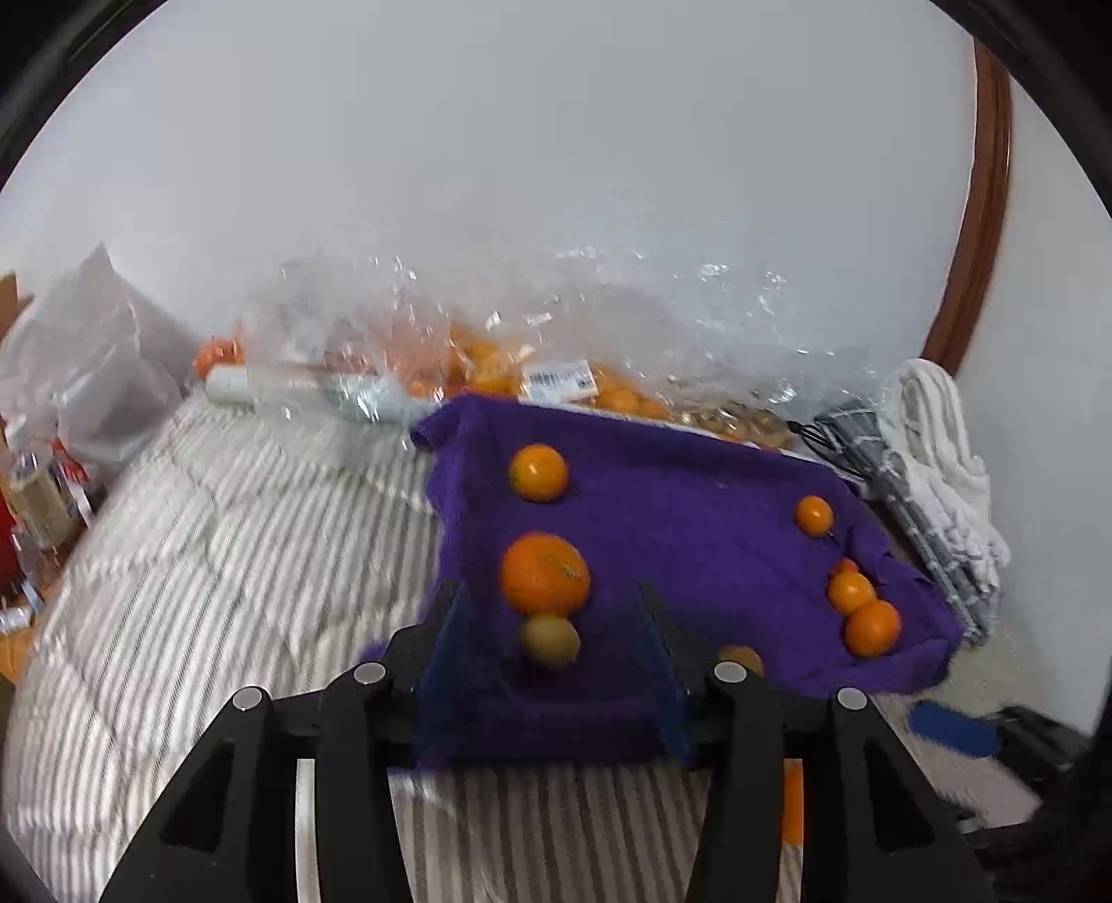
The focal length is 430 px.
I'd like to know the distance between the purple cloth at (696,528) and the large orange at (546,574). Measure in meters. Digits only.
0.137

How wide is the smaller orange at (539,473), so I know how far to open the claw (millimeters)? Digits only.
35

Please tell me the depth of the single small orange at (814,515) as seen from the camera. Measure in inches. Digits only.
11.4

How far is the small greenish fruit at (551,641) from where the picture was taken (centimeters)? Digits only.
16.3

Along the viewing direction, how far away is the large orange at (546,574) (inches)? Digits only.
7.0

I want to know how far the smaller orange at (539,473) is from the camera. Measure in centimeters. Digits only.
24.4

